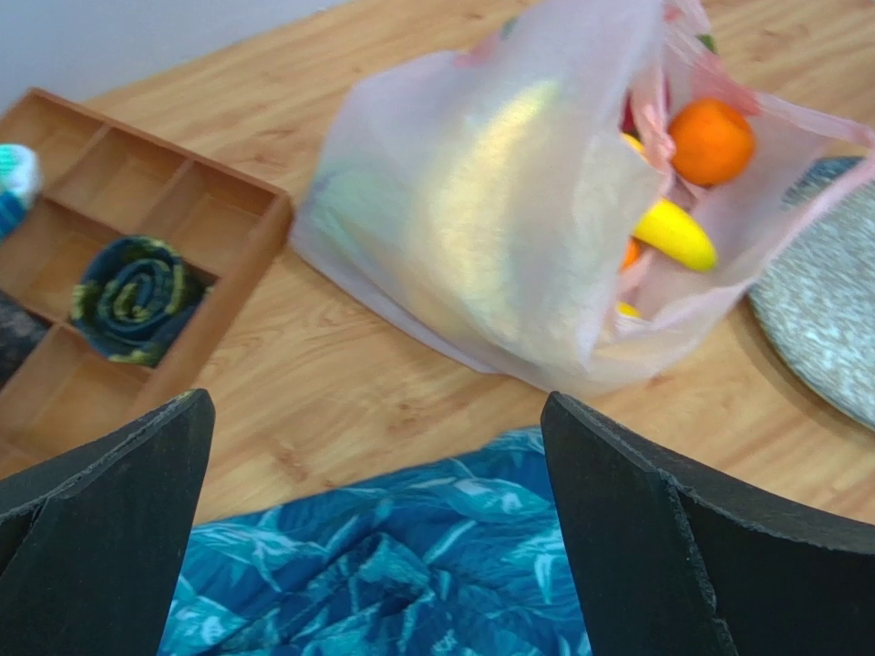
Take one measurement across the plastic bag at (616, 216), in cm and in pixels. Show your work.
Real span ≈ 29.6 cm
Edge pixels: (410, 62), (733, 303)
Span in the image = sqrt((733 - 410)^2 + (303 - 62)^2) = 403 px
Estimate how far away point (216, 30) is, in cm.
58.7
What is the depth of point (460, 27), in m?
0.617
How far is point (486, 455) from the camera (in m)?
0.413
